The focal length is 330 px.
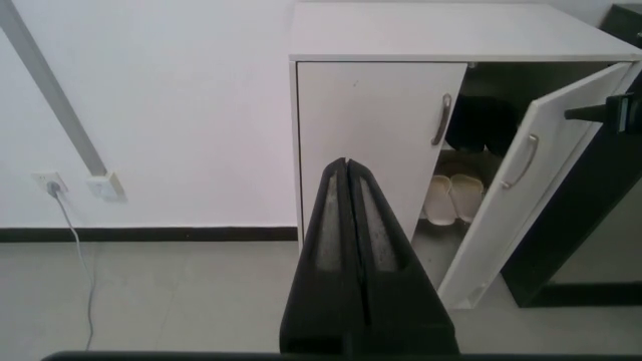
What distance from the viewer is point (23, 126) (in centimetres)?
91.9

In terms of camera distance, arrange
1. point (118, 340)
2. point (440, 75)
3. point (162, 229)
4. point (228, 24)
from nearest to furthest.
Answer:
point (440, 75)
point (228, 24)
point (118, 340)
point (162, 229)

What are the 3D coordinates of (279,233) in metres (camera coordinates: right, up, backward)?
(-0.150, -0.184, -1.233)

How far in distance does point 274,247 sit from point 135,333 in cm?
51.4

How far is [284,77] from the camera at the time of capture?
824 mm

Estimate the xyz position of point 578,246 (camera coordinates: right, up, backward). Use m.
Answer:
(0.666, -0.161, -0.841)

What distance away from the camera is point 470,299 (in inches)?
41.89

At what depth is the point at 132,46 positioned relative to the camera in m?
0.778

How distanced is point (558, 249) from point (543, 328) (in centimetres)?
34.7

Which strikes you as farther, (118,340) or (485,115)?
(118,340)

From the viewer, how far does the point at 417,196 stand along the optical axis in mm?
707

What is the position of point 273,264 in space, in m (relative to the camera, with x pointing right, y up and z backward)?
(-0.167, -0.291, -1.191)

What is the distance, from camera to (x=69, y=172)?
1031mm

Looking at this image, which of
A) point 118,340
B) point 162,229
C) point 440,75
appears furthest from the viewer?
point 162,229

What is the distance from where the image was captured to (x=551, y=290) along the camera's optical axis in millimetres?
1051

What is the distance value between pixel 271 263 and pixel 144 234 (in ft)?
1.586

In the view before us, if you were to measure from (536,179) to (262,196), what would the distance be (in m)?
0.778

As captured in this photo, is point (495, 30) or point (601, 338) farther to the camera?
point (601, 338)

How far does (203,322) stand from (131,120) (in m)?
0.651

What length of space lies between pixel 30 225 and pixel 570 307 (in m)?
1.940

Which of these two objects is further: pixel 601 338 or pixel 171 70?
pixel 601 338

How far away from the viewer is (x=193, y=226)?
1206 mm

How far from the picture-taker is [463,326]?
1064mm
